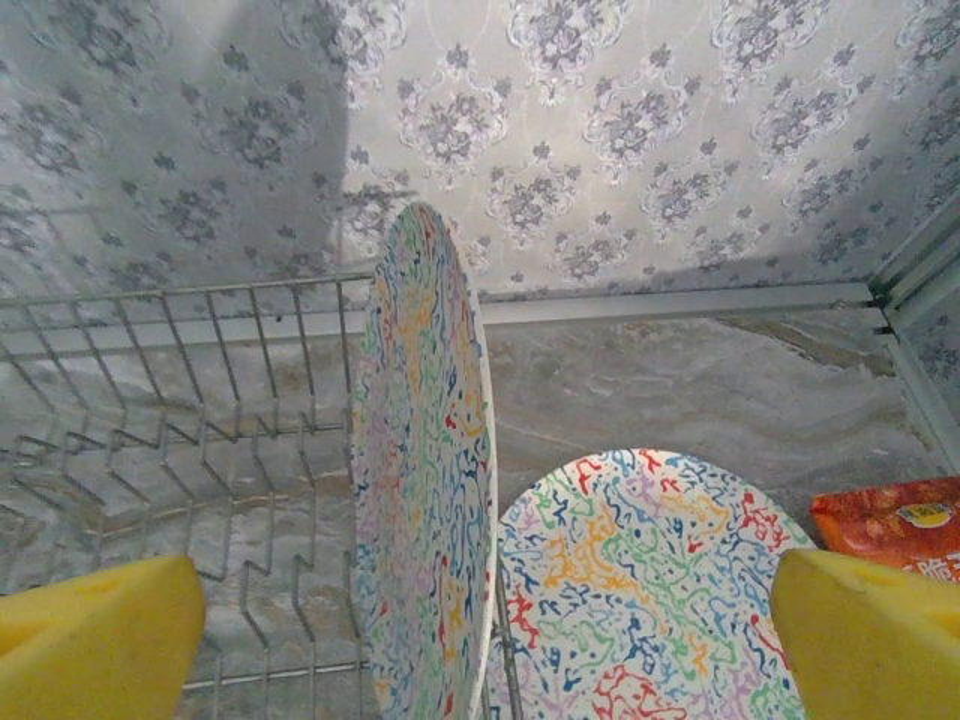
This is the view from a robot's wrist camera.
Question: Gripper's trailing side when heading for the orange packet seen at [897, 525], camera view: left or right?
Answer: left

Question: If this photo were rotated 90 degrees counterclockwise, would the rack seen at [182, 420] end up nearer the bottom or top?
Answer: bottom

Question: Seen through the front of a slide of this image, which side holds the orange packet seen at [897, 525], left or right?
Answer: right

